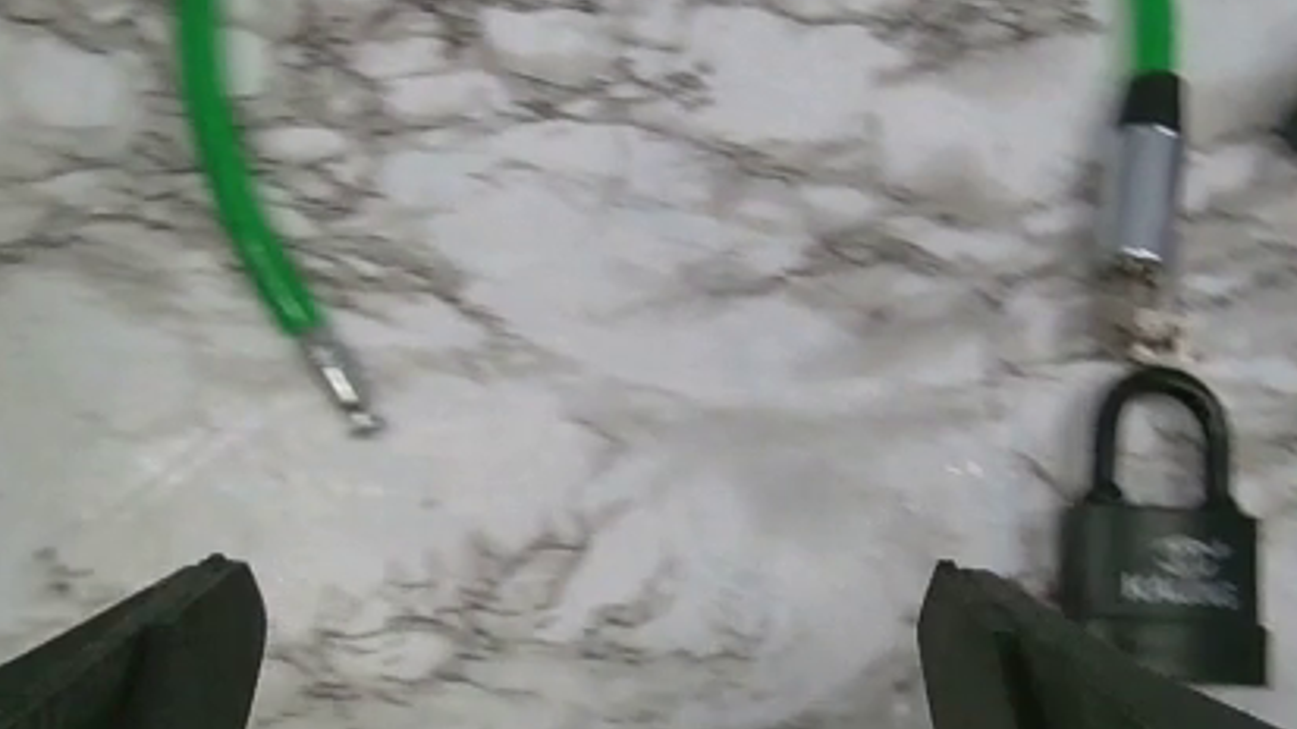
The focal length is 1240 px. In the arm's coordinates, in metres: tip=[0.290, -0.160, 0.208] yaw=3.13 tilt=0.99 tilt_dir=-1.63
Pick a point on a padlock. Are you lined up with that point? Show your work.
Padlock: at (1154, 576)
Spot straight below the gripper: (565, 592)
Offset right in the image ≈ 0.156 m
Offset up in the image ≈ 0.005 m
Image right, in the arm's axes = (cos(yaw), sin(yaw)) = (cos(3.13), sin(3.13)) = (-1.000, 0.012)
Image up, in the arm's axes = (-sin(yaw), cos(yaw)) = (-0.012, -1.000)
Move = offset right × image right + offset up × image up = 0.156 × (-1.000, 0.012) + 0.005 × (-0.012, -1.000) = (-0.156, -0.003) m
New position = tip + move = (0.290, -0.160) + (-0.156, -0.003) = (0.134, -0.163) m
Distance to move = √((-0.156)² + (-0.003)²) = 0.156 m
Lined up (within 0.02 m)? 0.156 ≥ 0.02, so no
